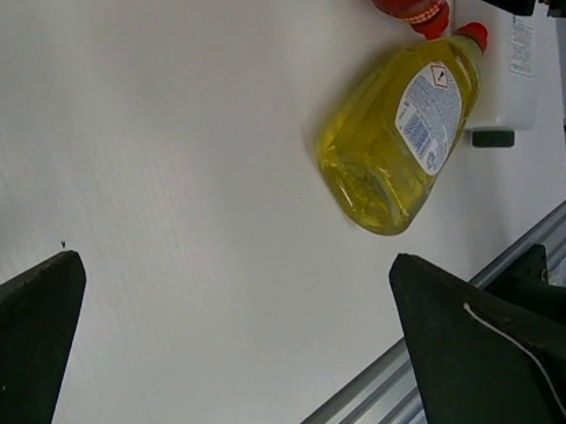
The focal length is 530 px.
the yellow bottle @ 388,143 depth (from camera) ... 36.2 cm
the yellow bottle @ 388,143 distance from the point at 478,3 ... 18.8 cm
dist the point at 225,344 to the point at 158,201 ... 10.0 cm
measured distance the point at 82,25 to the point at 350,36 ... 20.4 cm
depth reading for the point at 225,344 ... 32.5 cm
